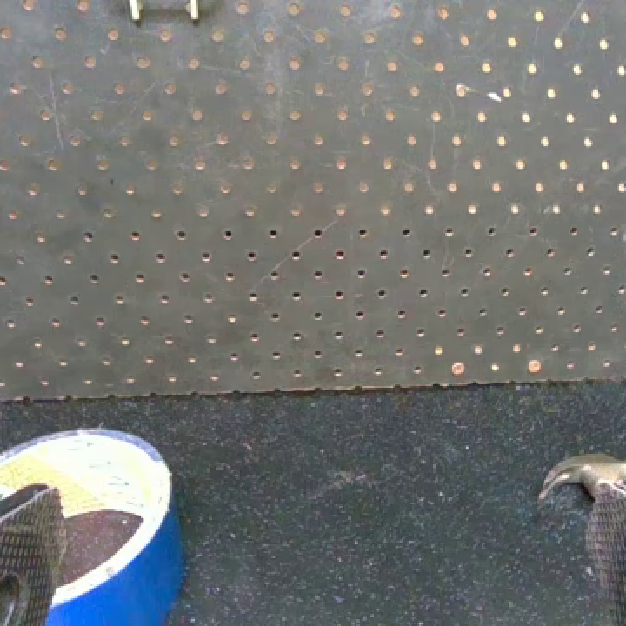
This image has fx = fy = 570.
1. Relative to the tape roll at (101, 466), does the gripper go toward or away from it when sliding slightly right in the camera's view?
away from
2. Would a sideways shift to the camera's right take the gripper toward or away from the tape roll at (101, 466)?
away from
